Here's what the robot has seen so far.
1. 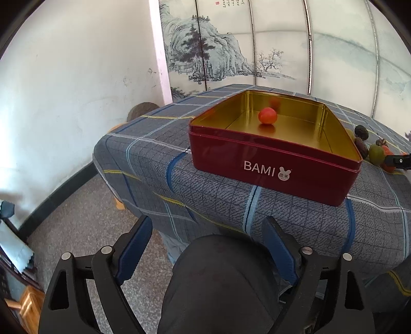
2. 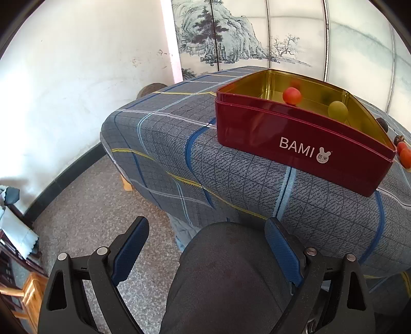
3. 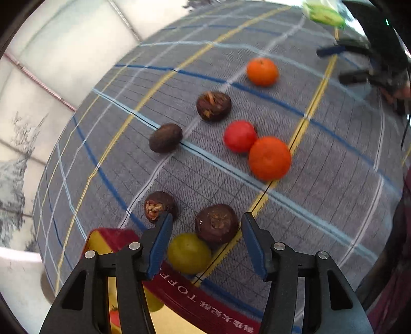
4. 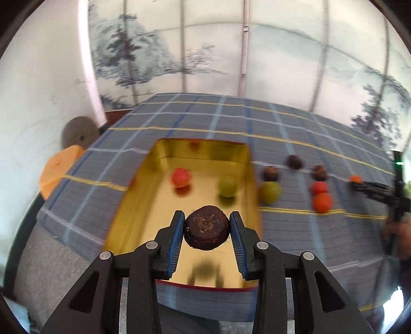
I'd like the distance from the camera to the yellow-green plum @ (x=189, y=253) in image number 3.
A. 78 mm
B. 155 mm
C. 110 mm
C
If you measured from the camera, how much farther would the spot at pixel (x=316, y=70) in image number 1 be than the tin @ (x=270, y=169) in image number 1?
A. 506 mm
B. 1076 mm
A
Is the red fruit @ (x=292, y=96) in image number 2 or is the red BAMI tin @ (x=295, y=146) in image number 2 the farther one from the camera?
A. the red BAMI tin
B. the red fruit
B
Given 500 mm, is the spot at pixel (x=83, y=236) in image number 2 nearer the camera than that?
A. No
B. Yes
A
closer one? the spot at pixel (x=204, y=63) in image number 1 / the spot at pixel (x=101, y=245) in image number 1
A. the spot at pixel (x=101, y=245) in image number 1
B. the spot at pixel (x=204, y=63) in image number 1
A
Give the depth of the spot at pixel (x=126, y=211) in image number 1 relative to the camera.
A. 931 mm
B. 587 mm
A
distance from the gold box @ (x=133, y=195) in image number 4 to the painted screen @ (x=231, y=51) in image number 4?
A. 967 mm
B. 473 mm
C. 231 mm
A
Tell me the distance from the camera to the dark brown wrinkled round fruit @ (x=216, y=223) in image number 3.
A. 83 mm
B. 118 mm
B
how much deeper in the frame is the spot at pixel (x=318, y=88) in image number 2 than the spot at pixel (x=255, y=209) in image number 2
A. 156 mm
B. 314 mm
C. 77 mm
C
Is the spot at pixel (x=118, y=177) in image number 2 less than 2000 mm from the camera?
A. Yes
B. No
A
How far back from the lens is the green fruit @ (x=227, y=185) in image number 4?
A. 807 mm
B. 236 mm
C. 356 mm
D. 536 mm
B
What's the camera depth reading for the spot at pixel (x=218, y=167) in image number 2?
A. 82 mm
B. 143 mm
B
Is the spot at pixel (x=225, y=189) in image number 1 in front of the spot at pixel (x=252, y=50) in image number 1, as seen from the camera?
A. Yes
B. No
A
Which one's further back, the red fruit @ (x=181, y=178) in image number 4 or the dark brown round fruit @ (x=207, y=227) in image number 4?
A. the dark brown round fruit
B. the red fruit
B
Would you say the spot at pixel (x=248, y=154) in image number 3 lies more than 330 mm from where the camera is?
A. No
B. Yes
A
